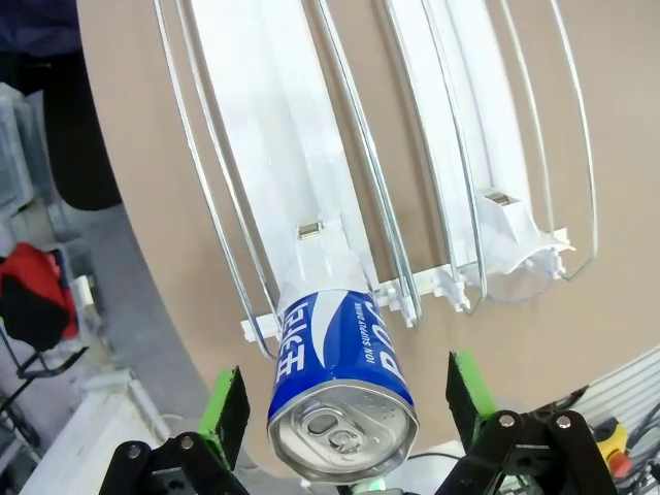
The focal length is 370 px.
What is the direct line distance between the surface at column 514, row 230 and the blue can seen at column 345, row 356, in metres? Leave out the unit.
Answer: 0.126
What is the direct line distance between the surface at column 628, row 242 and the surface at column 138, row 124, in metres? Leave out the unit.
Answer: 0.391
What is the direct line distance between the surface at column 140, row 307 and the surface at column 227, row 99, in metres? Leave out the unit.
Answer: 1.235
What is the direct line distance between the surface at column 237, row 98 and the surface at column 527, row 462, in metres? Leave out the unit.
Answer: 0.228
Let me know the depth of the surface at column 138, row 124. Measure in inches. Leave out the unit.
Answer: 8.2
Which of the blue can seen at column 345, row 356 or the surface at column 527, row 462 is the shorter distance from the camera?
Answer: surface at column 527, row 462
